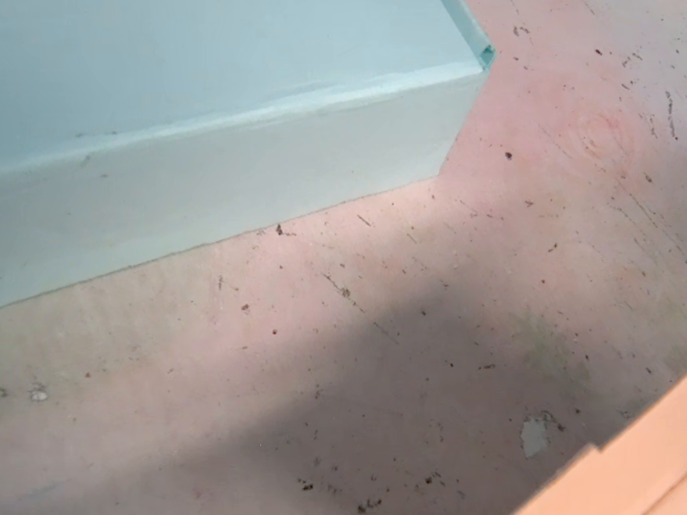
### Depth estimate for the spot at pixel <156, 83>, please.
About 12.7 cm

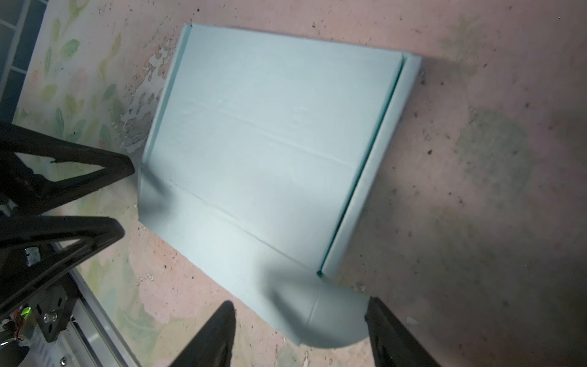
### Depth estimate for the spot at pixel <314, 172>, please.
About 10.2 cm

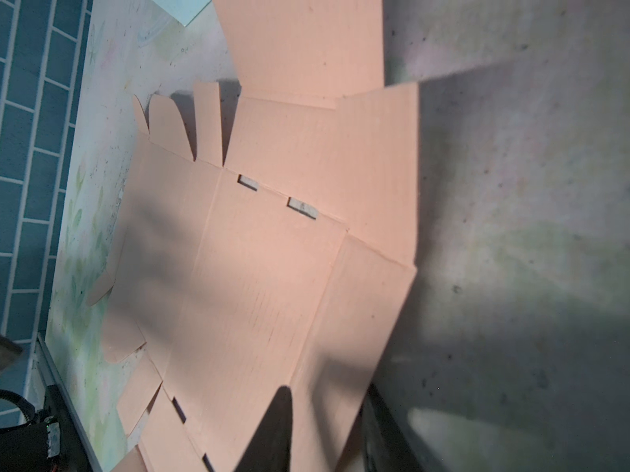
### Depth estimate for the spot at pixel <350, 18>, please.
About 9.1 cm

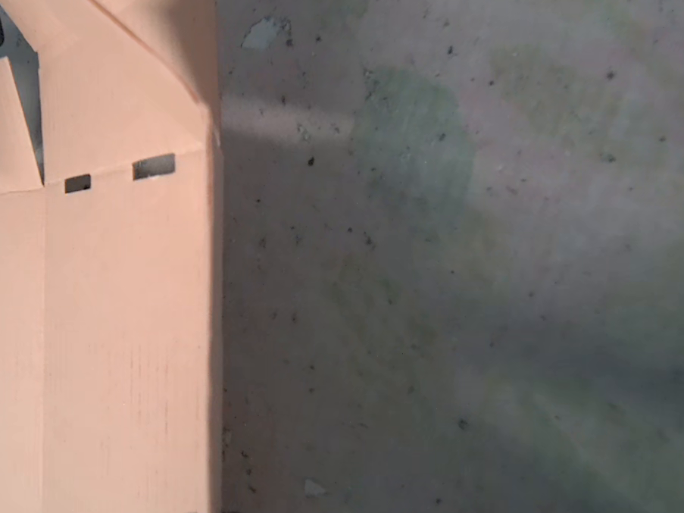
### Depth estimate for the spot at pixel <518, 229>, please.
About 14.8 cm

